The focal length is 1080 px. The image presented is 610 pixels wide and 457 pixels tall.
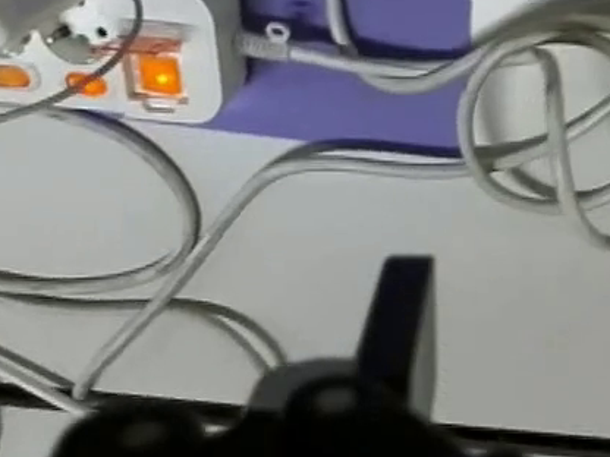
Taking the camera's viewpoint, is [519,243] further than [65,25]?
Yes

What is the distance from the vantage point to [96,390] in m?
0.76

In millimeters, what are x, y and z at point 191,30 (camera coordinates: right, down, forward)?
(-54, -98, 548)

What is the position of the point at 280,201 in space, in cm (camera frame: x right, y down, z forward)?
(-1.2, -1.6, 63.7)

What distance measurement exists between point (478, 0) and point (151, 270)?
10.83 inches

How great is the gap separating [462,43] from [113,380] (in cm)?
34.4

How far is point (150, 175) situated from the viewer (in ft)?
2.14

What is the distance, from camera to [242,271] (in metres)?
0.67

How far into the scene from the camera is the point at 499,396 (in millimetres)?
665

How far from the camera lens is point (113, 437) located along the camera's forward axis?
0.368 ft

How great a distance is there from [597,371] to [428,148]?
176 mm

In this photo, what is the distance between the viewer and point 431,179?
0.60m

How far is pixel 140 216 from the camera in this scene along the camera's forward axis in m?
0.67

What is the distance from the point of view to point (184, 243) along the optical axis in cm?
66.9

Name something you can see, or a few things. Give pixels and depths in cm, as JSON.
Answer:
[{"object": "larger glowing switch", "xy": [157, 73], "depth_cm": 57.1}, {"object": "long white power strip", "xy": [198, 15], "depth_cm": 54.3}, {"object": "white charger", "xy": [0, 6], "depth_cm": 49.4}]

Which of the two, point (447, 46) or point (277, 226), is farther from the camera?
point (277, 226)

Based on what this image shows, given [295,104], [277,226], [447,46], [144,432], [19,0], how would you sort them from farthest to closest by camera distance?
[277,226] → [295,104] → [447,46] → [19,0] → [144,432]

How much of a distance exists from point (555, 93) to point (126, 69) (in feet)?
0.72
